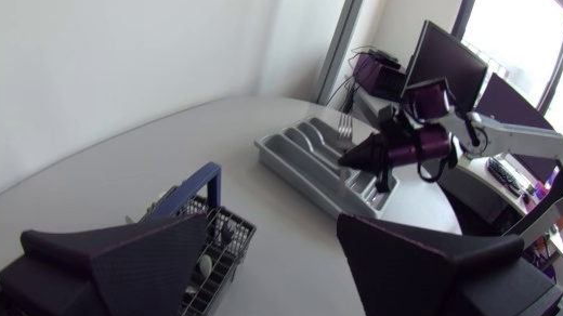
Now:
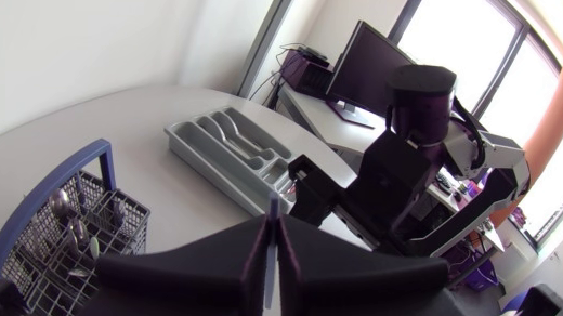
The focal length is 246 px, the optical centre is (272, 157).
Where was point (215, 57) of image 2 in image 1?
[291, 66]
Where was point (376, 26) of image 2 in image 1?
[440, 24]
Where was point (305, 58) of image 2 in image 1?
[378, 62]
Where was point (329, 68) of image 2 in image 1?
[401, 70]
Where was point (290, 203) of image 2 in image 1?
[377, 212]
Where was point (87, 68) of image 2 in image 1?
[167, 84]
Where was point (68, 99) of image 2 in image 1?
[150, 114]
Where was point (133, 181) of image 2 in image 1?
[227, 194]
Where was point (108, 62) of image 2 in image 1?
[188, 77]
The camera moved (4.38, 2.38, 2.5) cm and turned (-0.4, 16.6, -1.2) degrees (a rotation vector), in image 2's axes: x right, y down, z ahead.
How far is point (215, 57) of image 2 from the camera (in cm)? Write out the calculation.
Match in image 1: (291, 66)
Lens distortion: too large to triangulate
Depth ≈ 109.9 cm
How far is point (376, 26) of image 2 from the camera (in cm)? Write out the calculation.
Match in image 1: (440, 24)
Lens distortion: too large to triangulate
Depth ≈ 180.1 cm
